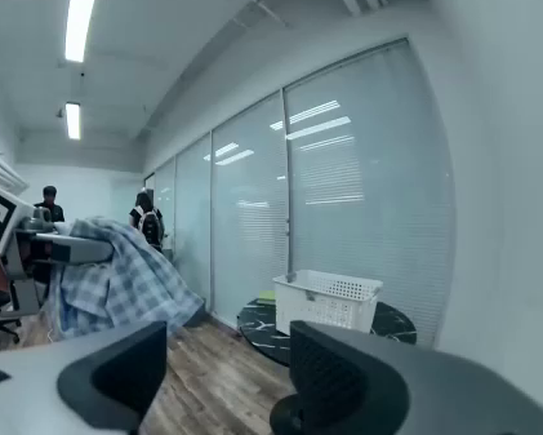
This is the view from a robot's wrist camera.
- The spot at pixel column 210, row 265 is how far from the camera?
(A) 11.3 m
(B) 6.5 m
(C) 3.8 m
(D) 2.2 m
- D
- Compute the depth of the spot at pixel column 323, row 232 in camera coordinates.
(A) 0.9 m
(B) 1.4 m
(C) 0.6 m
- B
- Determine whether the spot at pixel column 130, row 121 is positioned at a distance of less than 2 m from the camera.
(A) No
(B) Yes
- A
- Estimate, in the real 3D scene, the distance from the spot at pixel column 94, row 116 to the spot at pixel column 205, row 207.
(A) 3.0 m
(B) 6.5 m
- A
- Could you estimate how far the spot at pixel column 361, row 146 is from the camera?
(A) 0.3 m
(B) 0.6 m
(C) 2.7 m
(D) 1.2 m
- D
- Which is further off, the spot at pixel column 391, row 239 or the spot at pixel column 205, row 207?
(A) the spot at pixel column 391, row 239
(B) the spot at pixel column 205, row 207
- B
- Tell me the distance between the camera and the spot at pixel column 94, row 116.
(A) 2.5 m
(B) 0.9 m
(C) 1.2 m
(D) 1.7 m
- A
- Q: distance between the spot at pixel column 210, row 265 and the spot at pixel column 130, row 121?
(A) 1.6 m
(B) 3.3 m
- B
